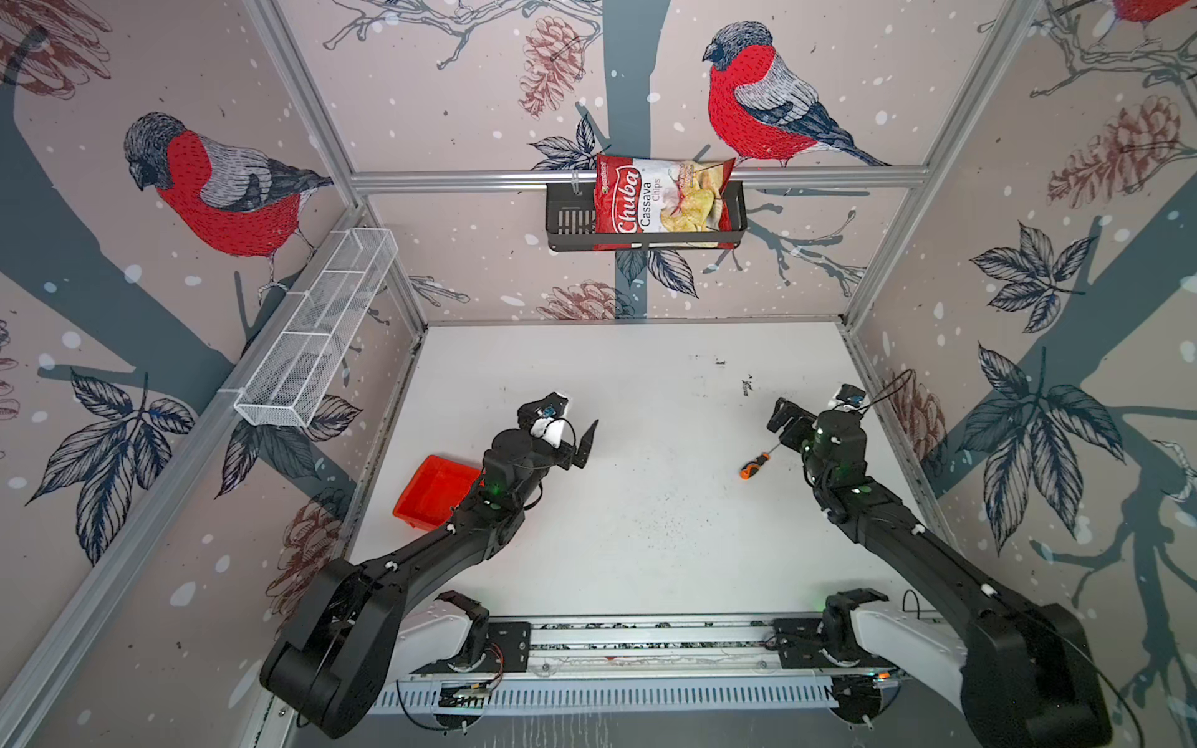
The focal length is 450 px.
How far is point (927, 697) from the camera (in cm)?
71.2
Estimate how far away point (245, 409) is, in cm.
64.1
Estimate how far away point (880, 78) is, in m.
0.831
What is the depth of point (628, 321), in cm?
127.6
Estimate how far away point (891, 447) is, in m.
0.999
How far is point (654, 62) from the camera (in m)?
0.817
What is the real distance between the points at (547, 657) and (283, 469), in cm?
54.9
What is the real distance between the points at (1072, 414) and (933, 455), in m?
0.331
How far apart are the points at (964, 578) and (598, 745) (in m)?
0.553
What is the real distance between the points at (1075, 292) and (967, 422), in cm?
30.2
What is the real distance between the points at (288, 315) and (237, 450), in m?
0.219
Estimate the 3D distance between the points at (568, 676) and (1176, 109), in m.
1.101
